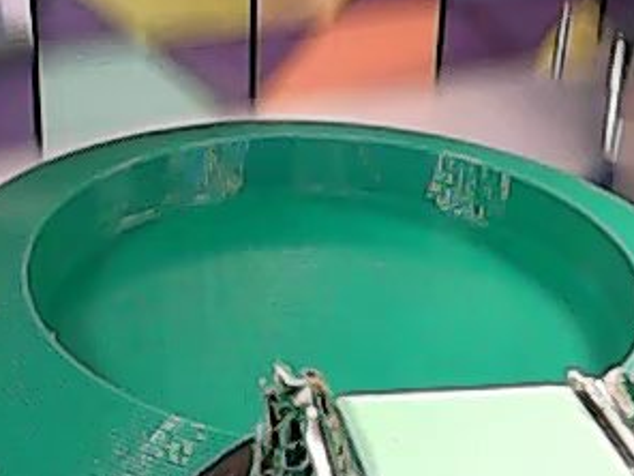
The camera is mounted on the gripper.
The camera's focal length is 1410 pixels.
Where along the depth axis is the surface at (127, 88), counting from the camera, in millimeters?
366mm

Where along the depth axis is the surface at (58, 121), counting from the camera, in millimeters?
363mm

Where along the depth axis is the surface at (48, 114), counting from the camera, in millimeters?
361mm

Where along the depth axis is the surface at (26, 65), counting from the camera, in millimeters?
351mm

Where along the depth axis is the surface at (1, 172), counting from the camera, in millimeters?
361mm

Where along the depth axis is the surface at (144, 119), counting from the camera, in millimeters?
373mm

